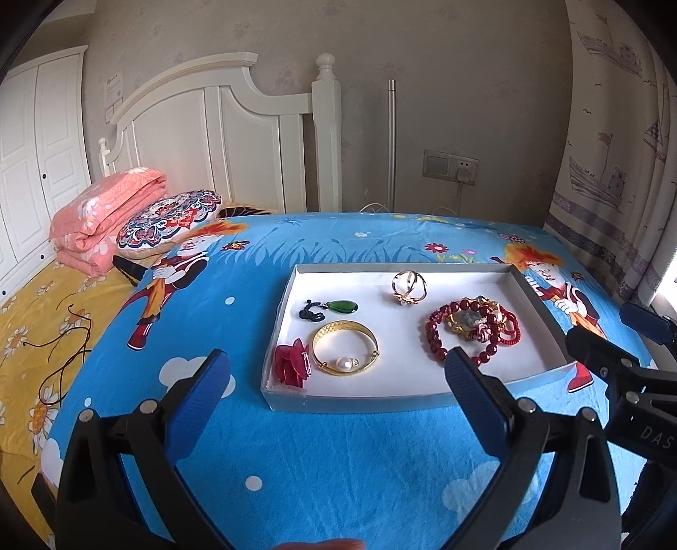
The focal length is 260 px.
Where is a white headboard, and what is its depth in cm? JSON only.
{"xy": [201, 123], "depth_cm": 78.9}
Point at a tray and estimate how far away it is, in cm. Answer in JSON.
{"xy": [405, 379], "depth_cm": 21.2}
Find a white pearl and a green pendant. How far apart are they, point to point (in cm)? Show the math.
White pearl: pixel (344, 363), depth ≈ 22.2 cm
Green pendant: pixel (342, 306), depth ≈ 28.3 cm
Gap in the image plane ≈ 4.5 cm
Depth gap = 28.3 − 22.2 = 6.1 cm
Straight-line distance = √(gap in the image plane² + depth gap²) = √(4.5² + 6.1²) = 7.6 cm
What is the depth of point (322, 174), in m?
0.785
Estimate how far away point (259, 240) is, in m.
0.427
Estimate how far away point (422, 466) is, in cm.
14.8
